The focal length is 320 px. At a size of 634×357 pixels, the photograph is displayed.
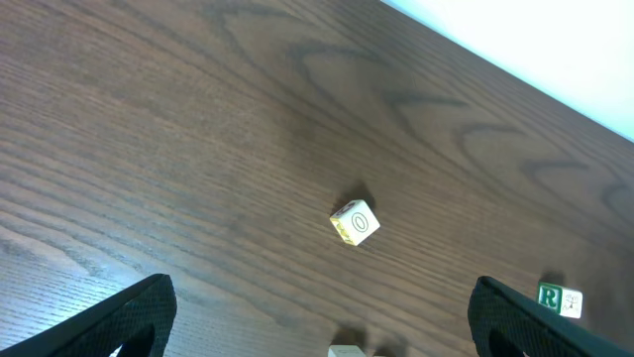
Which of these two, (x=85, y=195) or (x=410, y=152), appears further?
(x=410, y=152)

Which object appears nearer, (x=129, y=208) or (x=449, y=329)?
(x=129, y=208)

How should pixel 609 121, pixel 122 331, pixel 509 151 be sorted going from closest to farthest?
1. pixel 122 331
2. pixel 509 151
3. pixel 609 121

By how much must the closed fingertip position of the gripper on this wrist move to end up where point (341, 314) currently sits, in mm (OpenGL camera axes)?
(22, -98, -217)

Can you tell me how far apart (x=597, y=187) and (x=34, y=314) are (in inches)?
24.49

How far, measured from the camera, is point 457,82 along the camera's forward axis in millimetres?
373

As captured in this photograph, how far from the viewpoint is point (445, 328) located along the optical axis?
1.124 feet

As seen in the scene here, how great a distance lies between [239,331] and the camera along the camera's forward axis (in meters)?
0.285

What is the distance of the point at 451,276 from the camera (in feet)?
1.147

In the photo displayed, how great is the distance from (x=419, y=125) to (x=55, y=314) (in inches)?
14.64

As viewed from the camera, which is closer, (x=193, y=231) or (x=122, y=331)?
(x=122, y=331)

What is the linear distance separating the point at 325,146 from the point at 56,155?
228 millimetres

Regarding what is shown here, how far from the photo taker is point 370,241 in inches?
12.86

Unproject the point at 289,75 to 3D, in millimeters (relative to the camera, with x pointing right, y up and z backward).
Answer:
(-29, 101, -317)

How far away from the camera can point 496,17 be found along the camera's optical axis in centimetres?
34.0

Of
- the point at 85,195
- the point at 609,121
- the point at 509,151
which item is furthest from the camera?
the point at 609,121

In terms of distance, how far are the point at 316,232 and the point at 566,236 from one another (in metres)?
0.326

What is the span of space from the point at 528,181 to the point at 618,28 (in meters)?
0.175

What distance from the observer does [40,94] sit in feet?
0.844

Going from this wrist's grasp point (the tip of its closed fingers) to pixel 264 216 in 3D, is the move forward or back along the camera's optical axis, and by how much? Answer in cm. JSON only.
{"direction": "forward", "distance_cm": 20.4}

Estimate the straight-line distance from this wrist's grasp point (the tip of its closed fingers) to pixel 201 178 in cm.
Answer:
22.1

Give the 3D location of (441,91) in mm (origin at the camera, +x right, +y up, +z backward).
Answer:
(139, 99, -366)

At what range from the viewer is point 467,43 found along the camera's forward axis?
0.380 m

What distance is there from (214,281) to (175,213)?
0.068m

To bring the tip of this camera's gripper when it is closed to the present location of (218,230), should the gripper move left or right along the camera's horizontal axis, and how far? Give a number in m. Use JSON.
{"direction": "left", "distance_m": 0.089}

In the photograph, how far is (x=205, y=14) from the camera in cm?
29.9

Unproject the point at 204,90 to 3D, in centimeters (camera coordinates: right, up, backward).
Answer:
(-10.5, 8.1, -29.3)
